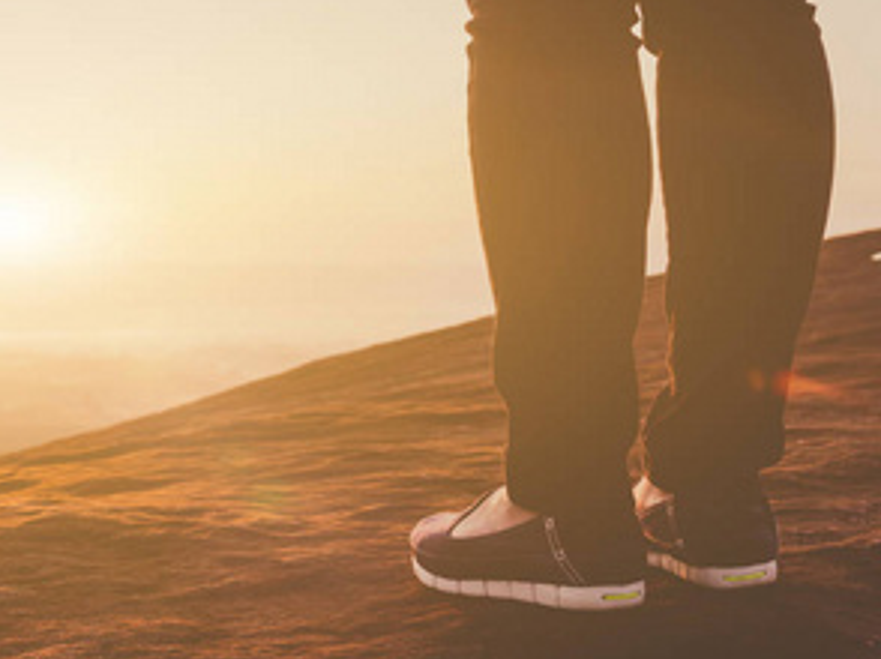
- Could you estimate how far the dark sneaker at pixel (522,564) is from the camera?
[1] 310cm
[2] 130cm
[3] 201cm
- 2
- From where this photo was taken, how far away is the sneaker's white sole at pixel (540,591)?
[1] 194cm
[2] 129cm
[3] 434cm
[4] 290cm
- 2
